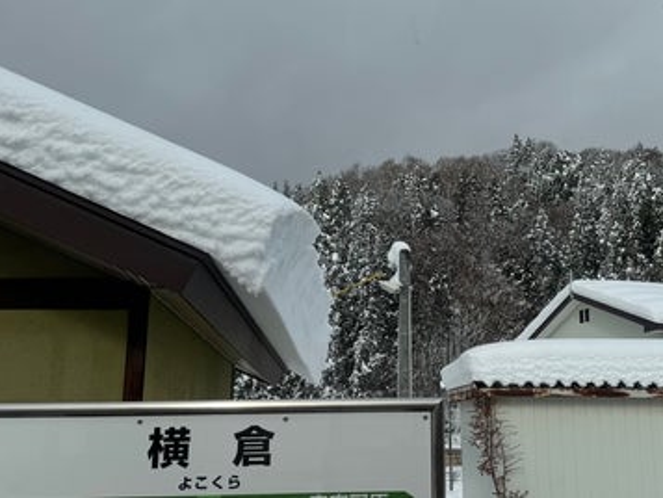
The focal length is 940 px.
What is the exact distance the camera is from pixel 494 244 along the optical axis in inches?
2319

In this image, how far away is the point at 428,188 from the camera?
72300mm

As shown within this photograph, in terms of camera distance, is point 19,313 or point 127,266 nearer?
point 127,266

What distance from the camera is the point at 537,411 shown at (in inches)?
441

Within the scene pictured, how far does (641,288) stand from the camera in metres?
19.9

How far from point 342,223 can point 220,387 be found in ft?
171

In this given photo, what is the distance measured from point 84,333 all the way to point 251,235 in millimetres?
1145

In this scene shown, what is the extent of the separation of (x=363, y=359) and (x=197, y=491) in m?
45.5

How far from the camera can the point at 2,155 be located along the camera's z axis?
13.3 ft

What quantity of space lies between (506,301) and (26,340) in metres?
49.6

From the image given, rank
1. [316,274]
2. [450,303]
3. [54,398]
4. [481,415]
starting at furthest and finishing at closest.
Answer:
[450,303]
[481,415]
[316,274]
[54,398]

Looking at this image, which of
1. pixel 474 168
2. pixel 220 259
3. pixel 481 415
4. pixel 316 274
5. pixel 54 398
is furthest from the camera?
pixel 474 168

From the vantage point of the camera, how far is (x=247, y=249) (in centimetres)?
374

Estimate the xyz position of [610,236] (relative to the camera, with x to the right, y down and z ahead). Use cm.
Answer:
(1710, -74, 5625)

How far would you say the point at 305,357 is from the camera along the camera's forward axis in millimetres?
6599

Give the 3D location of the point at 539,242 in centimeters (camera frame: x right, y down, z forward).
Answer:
(1313, -41, 5828)

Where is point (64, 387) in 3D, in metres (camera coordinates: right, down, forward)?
(-1.21, 0.63, 4.41)

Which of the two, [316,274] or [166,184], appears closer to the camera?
[166,184]

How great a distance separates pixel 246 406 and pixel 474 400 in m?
8.17

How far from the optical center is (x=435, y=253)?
189 feet

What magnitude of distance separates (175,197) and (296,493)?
1288 mm

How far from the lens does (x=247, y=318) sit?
4.85 m

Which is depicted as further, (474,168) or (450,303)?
(474,168)
